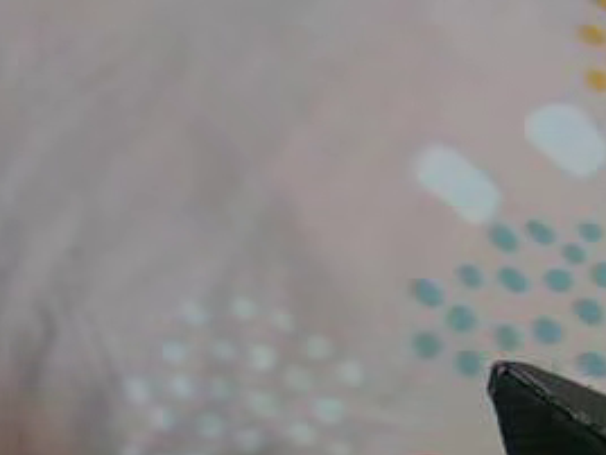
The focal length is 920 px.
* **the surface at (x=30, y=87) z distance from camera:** 26 cm
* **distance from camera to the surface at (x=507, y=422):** 12 cm
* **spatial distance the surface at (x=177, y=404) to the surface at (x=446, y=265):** 8 cm
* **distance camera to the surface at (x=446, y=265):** 24 cm
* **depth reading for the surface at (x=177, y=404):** 22 cm
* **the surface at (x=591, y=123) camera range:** 26 cm
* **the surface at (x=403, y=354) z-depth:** 23 cm
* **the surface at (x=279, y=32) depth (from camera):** 27 cm
